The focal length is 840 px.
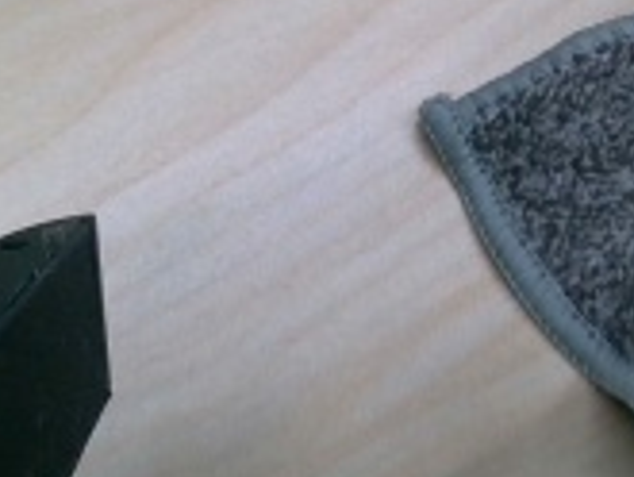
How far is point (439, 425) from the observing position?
0.13 m

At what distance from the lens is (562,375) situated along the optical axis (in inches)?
5.13

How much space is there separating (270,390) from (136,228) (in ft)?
0.11

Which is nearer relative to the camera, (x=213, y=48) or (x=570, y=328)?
(x=570, y=328)

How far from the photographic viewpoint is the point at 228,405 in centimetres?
12.6

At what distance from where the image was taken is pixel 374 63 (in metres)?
0.15

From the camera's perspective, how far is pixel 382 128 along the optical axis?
147 millimetres

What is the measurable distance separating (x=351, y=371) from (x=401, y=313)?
0.041 feet

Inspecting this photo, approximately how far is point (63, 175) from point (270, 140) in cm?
3.5

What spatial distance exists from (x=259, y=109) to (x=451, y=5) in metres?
0.04

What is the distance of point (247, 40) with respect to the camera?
0.504ft

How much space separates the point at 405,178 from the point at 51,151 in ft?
0.20

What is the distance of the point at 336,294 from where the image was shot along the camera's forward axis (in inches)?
5.29

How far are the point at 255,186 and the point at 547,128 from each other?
0.174ft

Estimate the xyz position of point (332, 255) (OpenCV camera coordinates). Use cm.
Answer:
(0.3, 0.3, 13.7)

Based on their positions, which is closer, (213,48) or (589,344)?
(589,344)

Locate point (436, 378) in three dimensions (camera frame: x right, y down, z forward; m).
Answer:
(0.019, 0.022, 0.129)

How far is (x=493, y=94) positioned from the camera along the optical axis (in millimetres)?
150

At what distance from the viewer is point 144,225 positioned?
0.452 ft

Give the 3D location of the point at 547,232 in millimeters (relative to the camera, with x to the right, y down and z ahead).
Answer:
(39, -1, 139)
